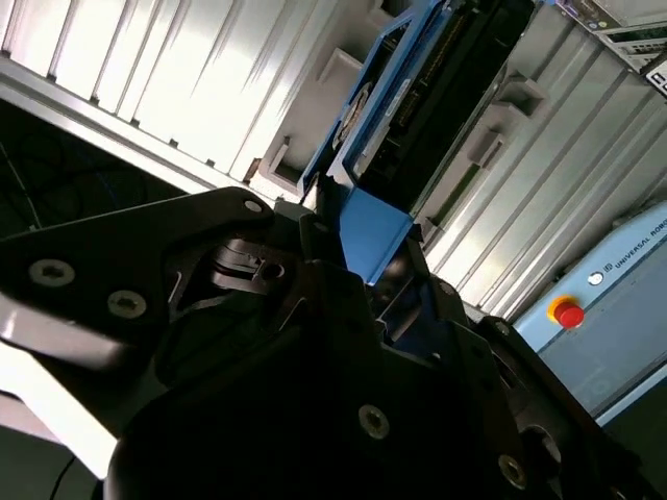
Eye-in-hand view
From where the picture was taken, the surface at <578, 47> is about 40.2 centimeters away.
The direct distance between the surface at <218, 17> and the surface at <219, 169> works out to 13.9 centimeters.
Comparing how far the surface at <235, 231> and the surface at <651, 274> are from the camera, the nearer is the surface at <235, 231>.
